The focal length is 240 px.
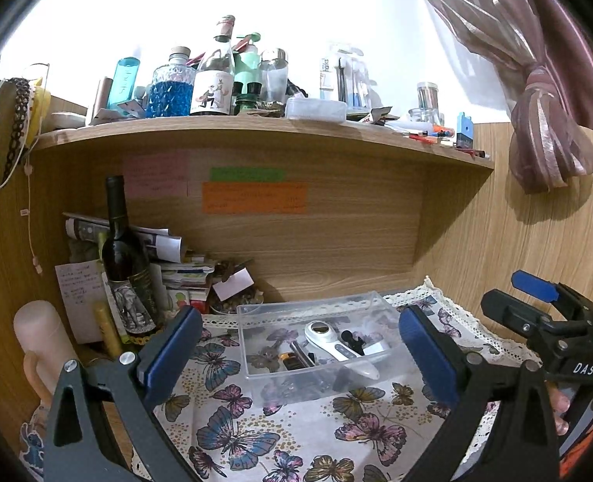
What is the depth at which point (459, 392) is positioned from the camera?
0.051 metres

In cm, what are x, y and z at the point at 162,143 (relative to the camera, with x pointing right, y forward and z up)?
(-20.9, 30.7, 15.1)

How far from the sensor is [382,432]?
0.687ft

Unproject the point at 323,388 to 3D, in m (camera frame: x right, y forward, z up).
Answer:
(0.034, 0.265, -0.192)

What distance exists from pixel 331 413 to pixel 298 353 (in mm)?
119

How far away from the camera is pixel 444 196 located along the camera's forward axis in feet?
1.561

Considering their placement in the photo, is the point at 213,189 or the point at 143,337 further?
the point at 213,189

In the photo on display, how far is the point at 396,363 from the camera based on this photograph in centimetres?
28.7

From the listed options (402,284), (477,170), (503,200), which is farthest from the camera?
(402,284)

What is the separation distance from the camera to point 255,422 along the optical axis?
0.746ft

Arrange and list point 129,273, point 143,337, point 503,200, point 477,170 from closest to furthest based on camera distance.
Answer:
point 129,273 → point 143,337 → point 503,200 → point 477,170

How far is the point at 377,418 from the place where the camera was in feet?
0.768

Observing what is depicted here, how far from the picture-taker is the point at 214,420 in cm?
22.1

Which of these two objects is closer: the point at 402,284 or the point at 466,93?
the point at 466,93

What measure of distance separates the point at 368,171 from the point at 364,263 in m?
0.220

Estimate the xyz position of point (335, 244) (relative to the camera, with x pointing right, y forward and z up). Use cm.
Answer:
(8.9, 53.3, -0.8)

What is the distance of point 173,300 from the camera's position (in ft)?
1.158

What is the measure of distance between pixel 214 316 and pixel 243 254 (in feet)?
0.488

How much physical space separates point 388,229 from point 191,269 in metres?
0.449

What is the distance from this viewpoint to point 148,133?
8.15 inches

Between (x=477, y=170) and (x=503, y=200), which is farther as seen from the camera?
(x=477, y=170)

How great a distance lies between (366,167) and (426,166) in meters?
0.180

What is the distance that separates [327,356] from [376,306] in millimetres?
133
